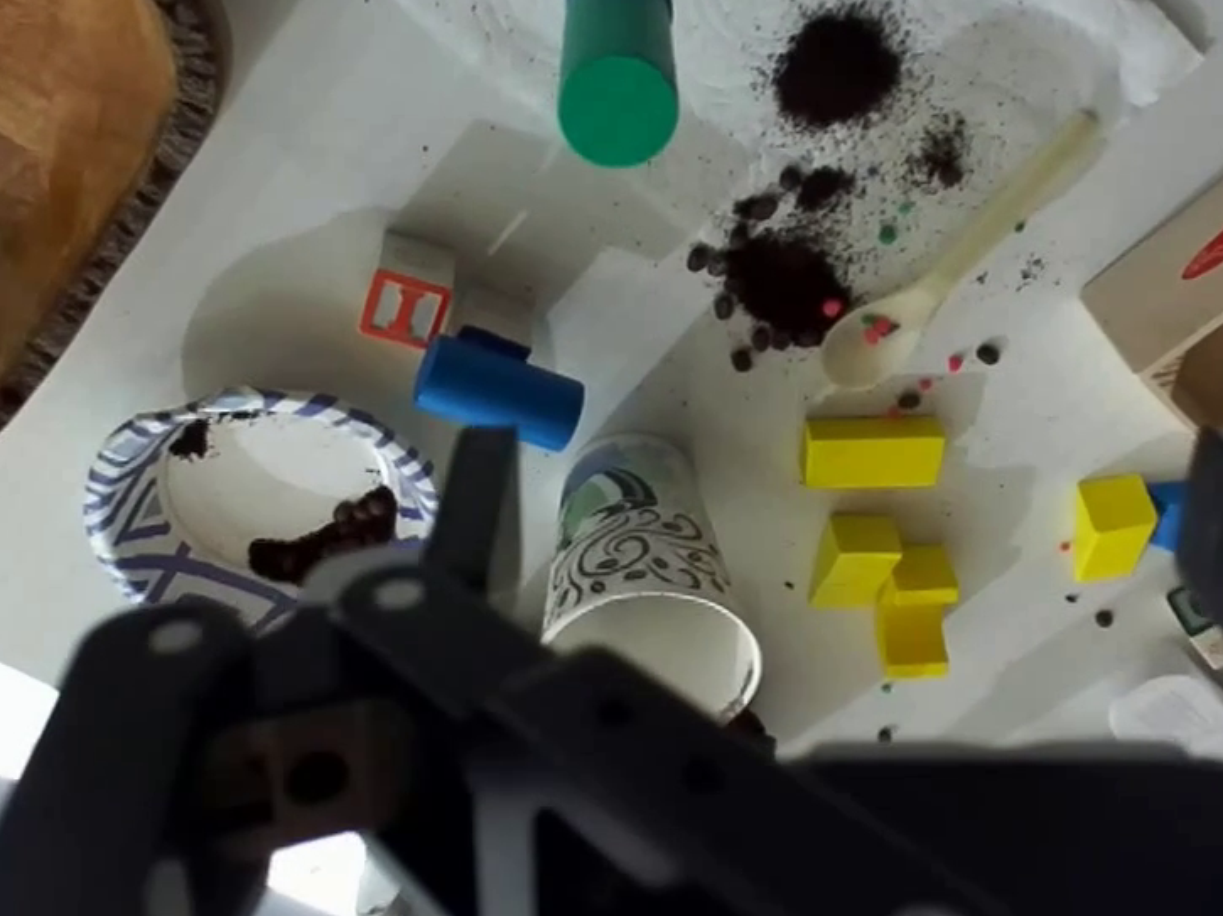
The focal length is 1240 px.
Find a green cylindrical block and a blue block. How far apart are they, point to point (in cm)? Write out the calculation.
Green cylindrical block: at (618, 105), depth ~ 28.8 cm
Blue block: at (1158, 488), depth ~ 57.8 cm
Offset in the image plane ~ 28.0 cm
Depth offset = 57.8 - 28.8 = 29.0 cm
Straight-line distance = sqrt(offset in the image plane**2 + depth offset**2) = sqrt(28.0**2 + 29.0**2) = 40.3 cm
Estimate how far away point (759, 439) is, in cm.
55.1
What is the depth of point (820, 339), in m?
0.52
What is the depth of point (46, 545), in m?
0.56
